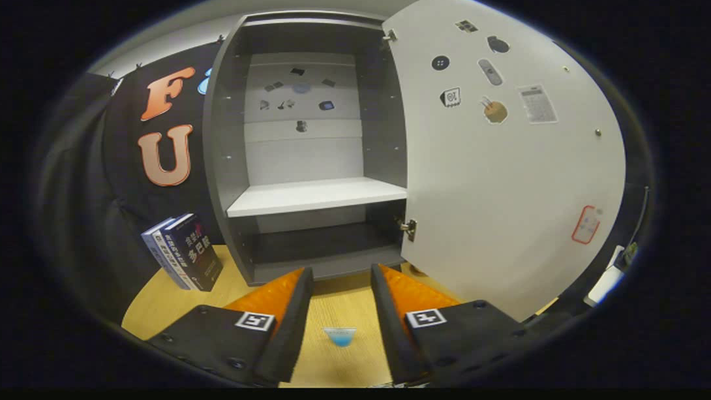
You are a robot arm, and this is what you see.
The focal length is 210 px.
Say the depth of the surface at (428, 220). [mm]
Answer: 460 mm
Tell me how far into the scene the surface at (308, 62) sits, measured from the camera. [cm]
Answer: 56.4 cm
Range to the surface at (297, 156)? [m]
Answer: 0.631 m
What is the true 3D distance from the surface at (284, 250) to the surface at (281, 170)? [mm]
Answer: 280 mm
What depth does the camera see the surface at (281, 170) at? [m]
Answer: 0.624 m
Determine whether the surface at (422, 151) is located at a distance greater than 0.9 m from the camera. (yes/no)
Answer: no
